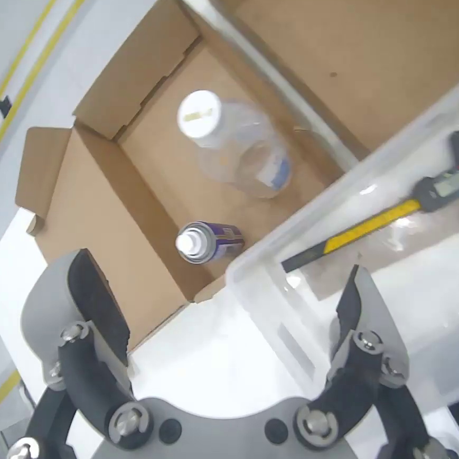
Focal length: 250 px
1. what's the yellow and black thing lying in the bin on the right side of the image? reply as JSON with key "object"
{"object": "long yellow and black tool, looks like a utility knife or caliper"}
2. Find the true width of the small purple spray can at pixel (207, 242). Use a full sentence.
For the small purple spray can at pixel (207, 242), the width is 0.042 metres.
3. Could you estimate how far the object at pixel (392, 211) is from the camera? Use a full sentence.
The object at pixel (392, 211) has a depth from the camera of 0.264 metres.
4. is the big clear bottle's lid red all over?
No, the lid is white.
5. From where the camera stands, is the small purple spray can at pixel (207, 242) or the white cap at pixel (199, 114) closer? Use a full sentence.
Between the white cap at pixel (199, 114) and the small purple spray can at pixel (207, 242), the nearer to the camera turns out to be the white cap.
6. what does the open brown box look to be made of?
Cardboard
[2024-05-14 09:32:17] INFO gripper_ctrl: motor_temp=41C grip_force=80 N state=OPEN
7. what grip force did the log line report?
The log line reported a grip force of 80 N.
